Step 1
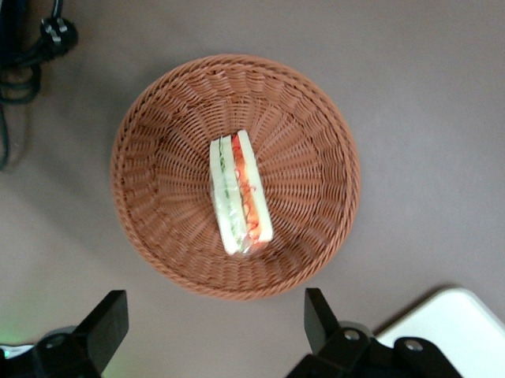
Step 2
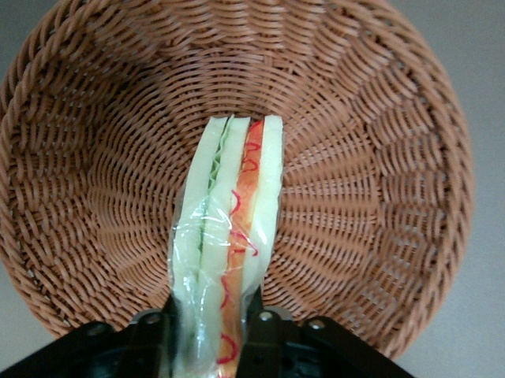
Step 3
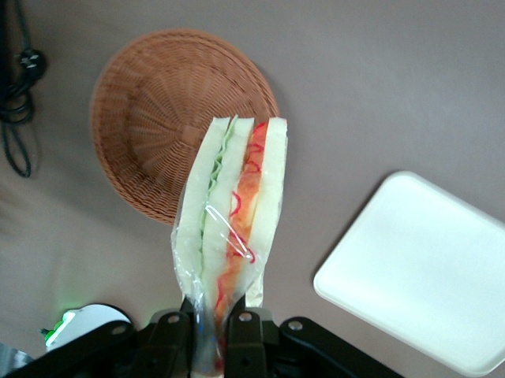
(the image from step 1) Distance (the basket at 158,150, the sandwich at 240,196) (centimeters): 15.0
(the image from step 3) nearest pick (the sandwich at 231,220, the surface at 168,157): sandwich at 231,220
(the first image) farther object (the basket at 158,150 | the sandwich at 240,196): basket
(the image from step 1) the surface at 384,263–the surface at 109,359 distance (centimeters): 38.6
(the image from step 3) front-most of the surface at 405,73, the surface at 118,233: surface at 405,73
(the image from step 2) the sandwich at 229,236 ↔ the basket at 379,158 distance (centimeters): 12.6
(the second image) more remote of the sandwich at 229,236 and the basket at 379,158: basket
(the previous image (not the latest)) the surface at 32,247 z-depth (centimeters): 20.7
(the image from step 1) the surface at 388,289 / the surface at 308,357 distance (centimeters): 39.7
